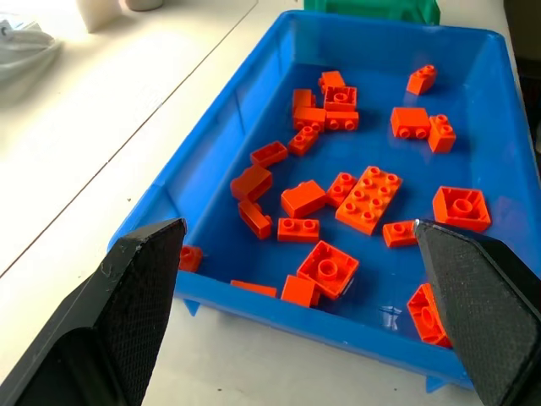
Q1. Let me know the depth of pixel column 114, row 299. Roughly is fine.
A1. 6 centimetres

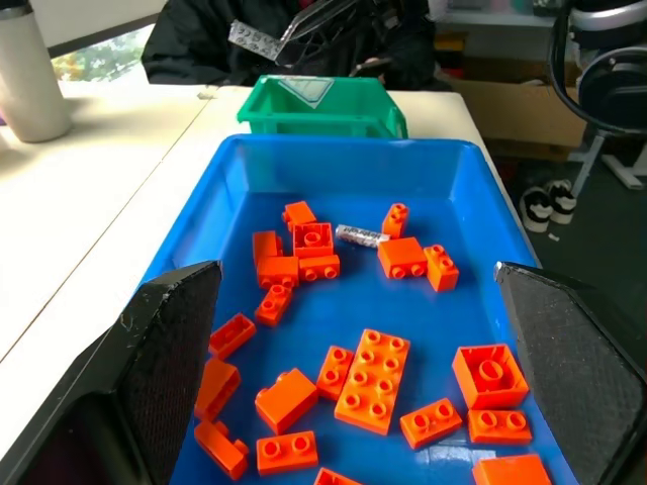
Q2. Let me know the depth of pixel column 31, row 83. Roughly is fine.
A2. 46 centimetres

